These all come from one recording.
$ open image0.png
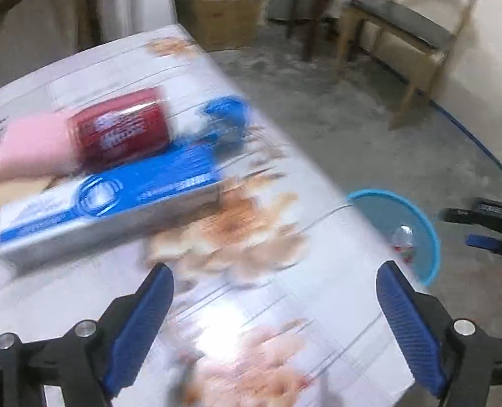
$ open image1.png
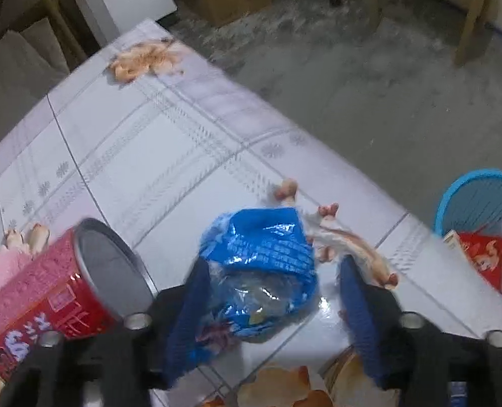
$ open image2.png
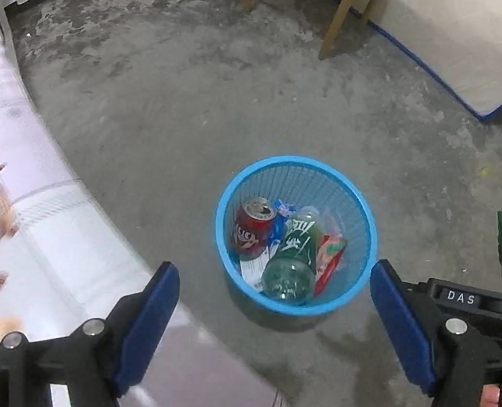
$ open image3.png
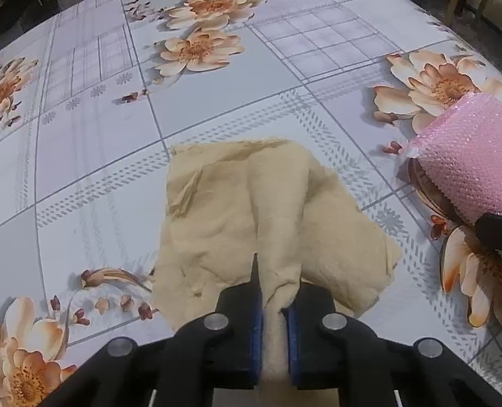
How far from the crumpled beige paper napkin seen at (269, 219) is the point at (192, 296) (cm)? 4.7 centimeters
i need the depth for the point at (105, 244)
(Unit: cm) 15.1 centimeters
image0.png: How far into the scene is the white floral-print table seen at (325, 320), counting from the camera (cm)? 21.4 centimeters
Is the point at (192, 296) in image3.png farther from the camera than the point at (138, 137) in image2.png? No
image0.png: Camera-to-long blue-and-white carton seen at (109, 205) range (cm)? 21.8 centimeters
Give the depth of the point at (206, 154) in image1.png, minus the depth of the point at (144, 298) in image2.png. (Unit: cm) 9.8 centimeters
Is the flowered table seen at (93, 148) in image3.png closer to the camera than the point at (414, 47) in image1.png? Yes
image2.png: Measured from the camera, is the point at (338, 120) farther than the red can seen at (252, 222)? Yes
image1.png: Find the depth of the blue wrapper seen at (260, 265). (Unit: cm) 10.2 centimeters
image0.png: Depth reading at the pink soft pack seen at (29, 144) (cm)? 25.0 centimeters
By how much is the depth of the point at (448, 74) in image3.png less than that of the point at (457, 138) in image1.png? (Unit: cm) 47.8 centimeters
